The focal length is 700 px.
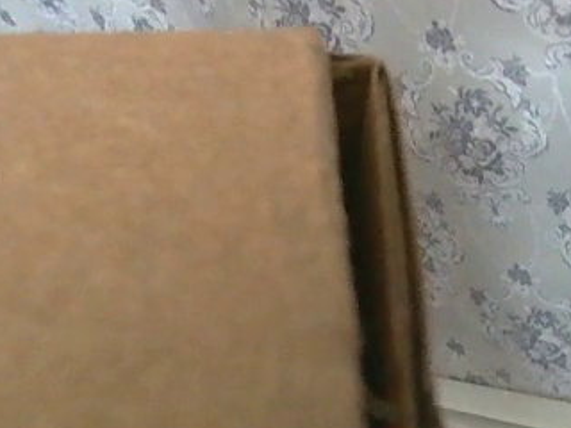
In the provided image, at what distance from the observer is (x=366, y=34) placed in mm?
303

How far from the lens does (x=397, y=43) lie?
0.297 meters

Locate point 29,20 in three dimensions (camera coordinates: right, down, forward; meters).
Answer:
(-0.158, -0.119, 0.443)

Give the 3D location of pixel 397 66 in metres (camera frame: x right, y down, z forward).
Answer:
(0.048, -0.063, 0.304)

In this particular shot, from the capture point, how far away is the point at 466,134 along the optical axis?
1.006 ft

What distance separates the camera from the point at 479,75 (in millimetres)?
284

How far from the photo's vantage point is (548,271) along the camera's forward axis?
1.081ft

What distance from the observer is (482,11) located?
266 millimetres

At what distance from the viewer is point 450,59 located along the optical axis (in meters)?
0.287

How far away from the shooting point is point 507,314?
0.366 m

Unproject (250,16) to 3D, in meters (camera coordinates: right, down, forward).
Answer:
(-0.016, -0.092, 0.335)

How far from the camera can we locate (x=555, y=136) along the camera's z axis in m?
0.281
